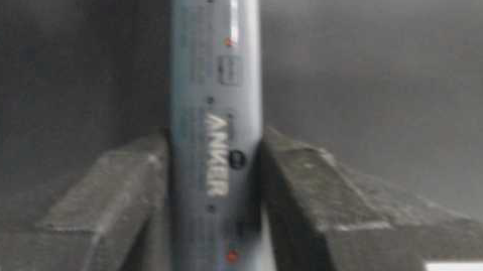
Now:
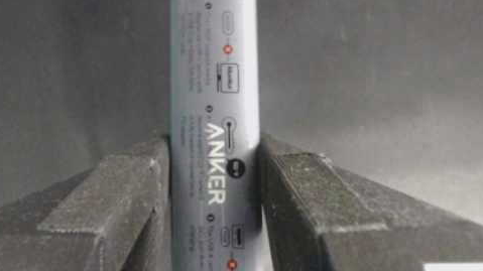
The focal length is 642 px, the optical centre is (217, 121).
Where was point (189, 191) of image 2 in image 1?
moved
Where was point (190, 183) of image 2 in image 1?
moved
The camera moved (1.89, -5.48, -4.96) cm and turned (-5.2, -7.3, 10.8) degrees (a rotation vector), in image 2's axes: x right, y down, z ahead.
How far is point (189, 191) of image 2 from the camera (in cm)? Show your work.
Match in image 1: it moved, so can't triangulate
Depth ~ 15.1 cm
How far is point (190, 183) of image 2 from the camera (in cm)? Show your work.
Match in image 1: it moved, so can't triangulate
Depth ~ 15.1 cm
